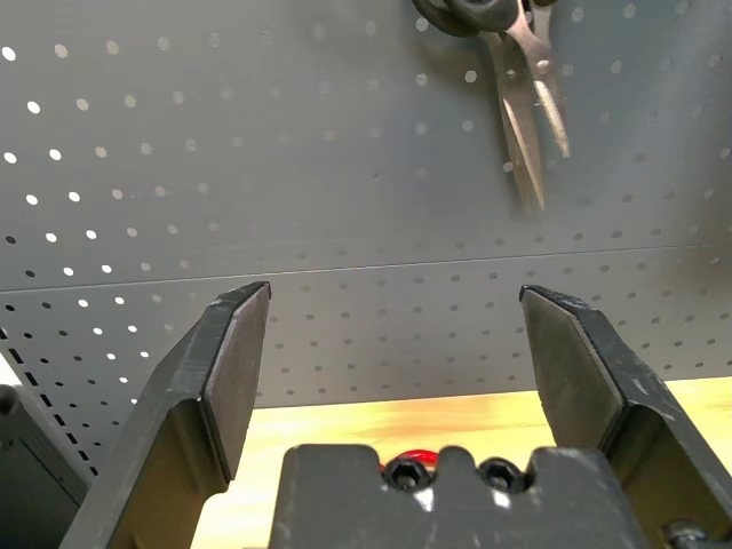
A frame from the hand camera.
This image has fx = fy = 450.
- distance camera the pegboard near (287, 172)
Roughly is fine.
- 9 inches
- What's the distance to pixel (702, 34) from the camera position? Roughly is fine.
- 8 inches
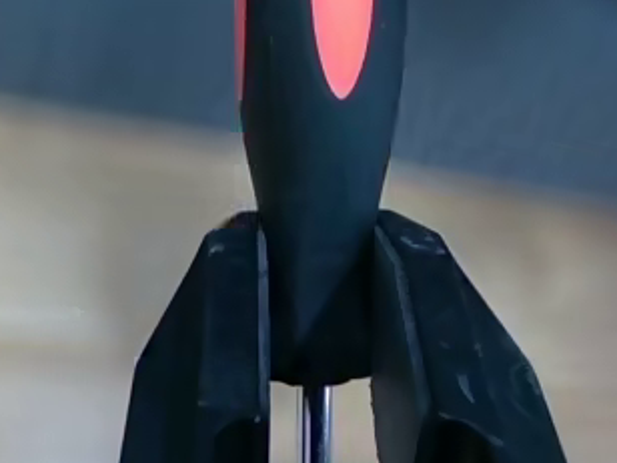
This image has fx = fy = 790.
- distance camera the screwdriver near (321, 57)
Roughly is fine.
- 4 inches
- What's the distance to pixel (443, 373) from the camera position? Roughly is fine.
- 3 inches
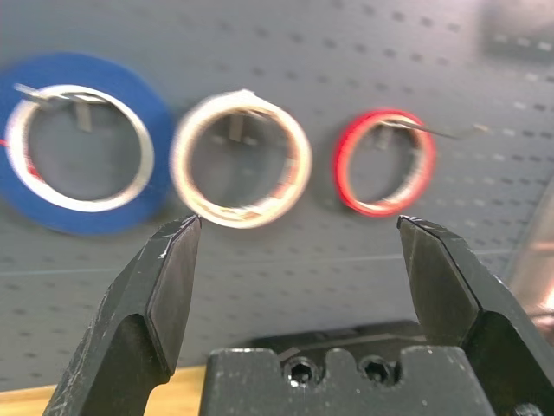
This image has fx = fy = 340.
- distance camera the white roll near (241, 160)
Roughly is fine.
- 10 inches
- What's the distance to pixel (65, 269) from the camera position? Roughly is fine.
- 10 inches
